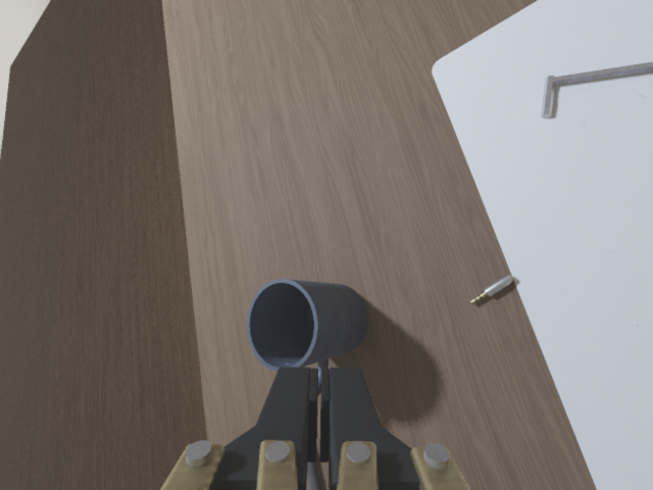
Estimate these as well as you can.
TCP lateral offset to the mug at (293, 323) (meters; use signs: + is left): 0.028
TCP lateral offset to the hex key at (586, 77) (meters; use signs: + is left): -0.195
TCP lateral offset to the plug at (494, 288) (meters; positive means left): -0.132
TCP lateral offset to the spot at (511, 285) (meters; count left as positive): -0.146
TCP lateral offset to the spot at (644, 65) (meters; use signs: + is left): -0.221
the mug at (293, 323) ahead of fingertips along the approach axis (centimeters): 19.8
